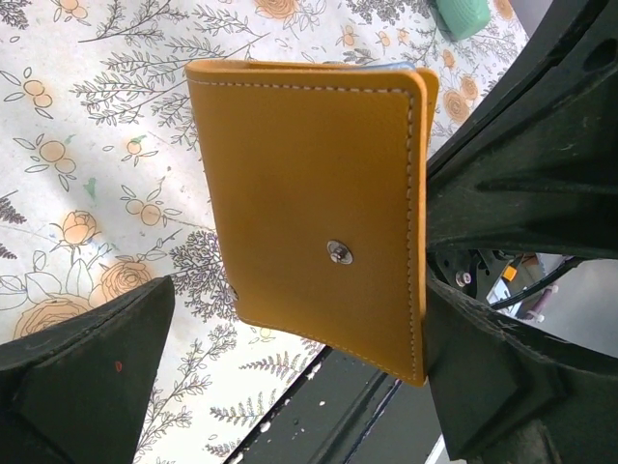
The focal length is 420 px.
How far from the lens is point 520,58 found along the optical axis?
13.4 cm

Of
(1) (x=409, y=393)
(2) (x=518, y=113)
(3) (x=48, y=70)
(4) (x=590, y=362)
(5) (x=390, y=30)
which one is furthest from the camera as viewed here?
(5) (x=390, y=30)

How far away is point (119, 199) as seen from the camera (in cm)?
23.5

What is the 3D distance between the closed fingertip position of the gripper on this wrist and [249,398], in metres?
0.136

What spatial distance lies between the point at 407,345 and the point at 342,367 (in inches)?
7.13

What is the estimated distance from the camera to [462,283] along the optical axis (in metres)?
0.366

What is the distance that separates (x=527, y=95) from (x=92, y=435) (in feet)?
0.471

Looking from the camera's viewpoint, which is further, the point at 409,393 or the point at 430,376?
the point at 409,393

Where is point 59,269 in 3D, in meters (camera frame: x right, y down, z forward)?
(-0.130, 0.019, 0.212)

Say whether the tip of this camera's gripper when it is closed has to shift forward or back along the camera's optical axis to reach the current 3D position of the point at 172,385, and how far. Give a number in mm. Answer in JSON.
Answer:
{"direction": "forward", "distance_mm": 81}

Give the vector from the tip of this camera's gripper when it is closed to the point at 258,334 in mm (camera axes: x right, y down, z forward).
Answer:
(-28, 45, 116)

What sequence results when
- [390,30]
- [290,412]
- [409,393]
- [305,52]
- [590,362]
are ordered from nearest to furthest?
[590,362]
[290,412]
[409,393]
[305,52]
[390,30]

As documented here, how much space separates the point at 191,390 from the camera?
0.772 feet

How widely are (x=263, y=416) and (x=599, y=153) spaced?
22.2 cm

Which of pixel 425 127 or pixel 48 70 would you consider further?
pixel 48 70

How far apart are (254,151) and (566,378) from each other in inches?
3.54

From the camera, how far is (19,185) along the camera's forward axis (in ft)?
0.690

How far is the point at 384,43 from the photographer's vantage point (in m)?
0.395

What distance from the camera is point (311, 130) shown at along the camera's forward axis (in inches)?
3.96

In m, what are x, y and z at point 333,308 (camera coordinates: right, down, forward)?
(0.008, 0.025, 0.133)

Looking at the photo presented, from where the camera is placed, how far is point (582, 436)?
6.2cm

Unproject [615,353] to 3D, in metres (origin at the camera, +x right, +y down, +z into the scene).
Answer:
(0.376, 0.149, 0.510)

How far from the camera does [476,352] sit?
0.099 meters

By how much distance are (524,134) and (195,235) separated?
0.627ft

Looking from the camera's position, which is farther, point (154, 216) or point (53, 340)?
point (154, 216)

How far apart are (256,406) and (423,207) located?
20.3 cm

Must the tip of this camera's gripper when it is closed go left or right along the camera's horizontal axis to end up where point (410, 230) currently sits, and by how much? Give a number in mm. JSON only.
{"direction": "right", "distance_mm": 29}
